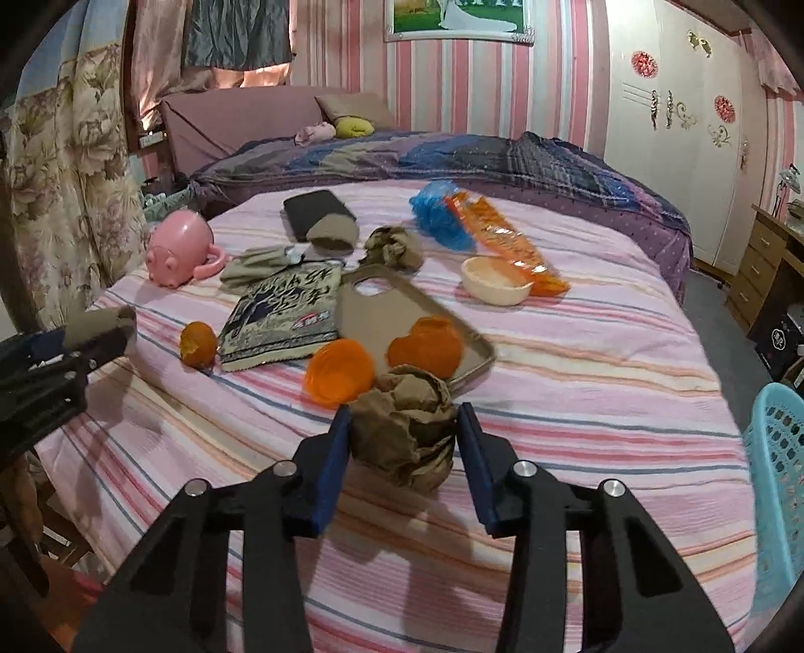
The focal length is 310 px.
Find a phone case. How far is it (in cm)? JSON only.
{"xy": [402, 312], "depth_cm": 23.3}
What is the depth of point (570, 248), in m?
0.318
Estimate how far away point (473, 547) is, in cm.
10.4
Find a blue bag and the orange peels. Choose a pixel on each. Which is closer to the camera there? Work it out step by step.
Blue bag: pixel (439, 216), depth: about 31.2 cm
Orange peels: pixel (342, 372), depth: about 17.0 cm
Depths: 17.0 < 31.2
Closer: orange peels
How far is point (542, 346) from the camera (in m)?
0.201
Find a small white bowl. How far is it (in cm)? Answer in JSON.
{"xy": [494, 287], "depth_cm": 23.0}
